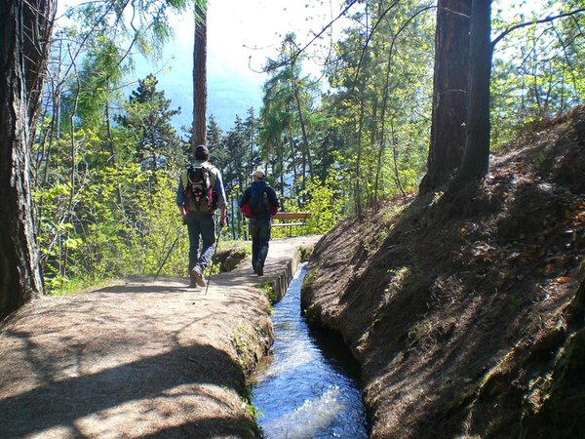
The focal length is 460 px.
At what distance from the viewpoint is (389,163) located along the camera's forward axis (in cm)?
1454

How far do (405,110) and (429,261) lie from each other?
970 centimetres

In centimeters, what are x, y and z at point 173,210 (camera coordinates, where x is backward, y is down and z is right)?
(-1376, -28, -355)

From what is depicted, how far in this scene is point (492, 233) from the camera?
4664 mm

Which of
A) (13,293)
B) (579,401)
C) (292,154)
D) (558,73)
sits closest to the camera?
(579,401)

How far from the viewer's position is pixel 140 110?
1095 centimetres

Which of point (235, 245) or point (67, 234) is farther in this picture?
point (235, 245)

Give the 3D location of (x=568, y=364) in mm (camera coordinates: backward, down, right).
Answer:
(-2287, 715, 1364)

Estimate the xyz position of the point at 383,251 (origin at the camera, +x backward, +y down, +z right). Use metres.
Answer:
(-6.46, 0.44, 1.27)

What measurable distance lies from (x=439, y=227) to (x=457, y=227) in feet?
1.46

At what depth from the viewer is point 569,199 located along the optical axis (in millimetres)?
4219

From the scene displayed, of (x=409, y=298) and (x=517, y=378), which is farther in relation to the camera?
(x=409, y=298)

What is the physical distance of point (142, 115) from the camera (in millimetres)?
11516

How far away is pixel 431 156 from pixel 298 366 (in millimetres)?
4143

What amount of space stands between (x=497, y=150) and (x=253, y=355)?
16.4 ft

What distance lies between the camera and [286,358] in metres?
5.81

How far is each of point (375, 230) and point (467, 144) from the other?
2709 mm

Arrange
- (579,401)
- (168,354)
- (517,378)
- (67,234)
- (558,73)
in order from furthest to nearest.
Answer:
(558,73), (67,234), (168,354), (517,378), (579,401)

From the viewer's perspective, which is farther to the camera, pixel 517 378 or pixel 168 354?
pixel 168 354

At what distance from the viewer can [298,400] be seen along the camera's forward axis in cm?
458

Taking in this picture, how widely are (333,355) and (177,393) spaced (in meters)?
2.66

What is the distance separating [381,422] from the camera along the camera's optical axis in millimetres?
3479

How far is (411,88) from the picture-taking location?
1389cm
